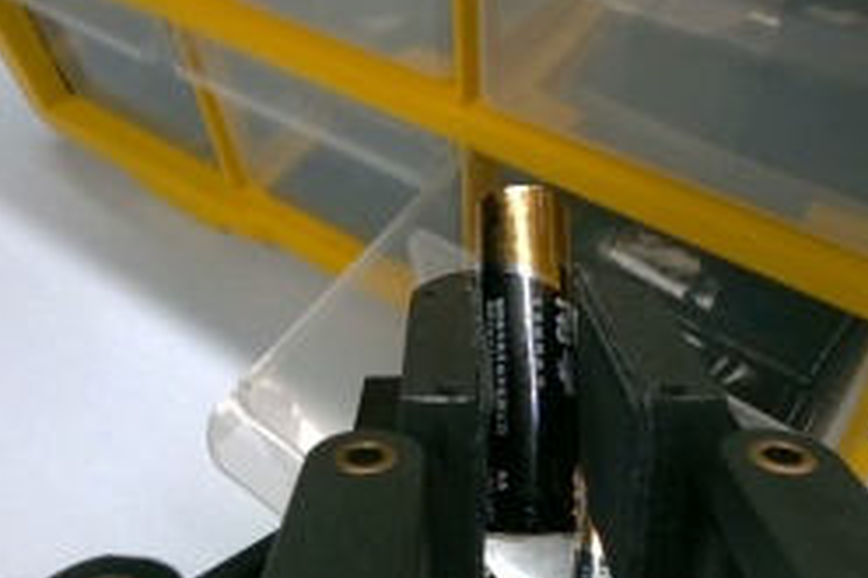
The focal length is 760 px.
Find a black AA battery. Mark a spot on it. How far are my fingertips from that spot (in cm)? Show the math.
Where the fingertips would meet: at (521, 334), depth ~ 11.2 cm
Black AA battery: at (526, 236), depth ~ 9.5 cm
Forward = object depth - fingertip depth = 9.5 - 11.2 = -1.7 cm
Right of the fingertips ~ -0.1 cm
Down from the fingertips ~ -1.3 cm
Total distance = sqrt(forward**2 + right**2 + down**2) = sqrt((-1.7)**2 + (-0.1)**2 + (-1.3)**2) = 2.1 cm
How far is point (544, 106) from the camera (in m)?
0.193
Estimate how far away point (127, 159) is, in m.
0.344
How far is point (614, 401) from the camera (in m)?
0.073
